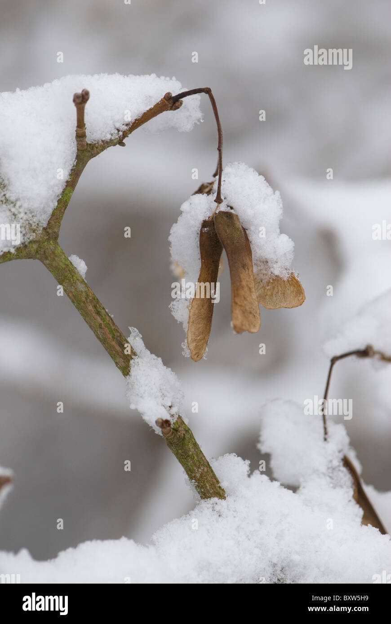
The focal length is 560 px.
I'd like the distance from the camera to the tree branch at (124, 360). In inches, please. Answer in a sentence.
That's 5.6 inches.

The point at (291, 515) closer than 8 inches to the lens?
yep

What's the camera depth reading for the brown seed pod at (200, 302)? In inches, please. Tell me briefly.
5.4 inches.

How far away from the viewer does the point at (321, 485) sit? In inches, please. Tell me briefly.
Depth: 7.3 inches.

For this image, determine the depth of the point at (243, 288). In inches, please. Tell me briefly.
5.2 inches, roughly.

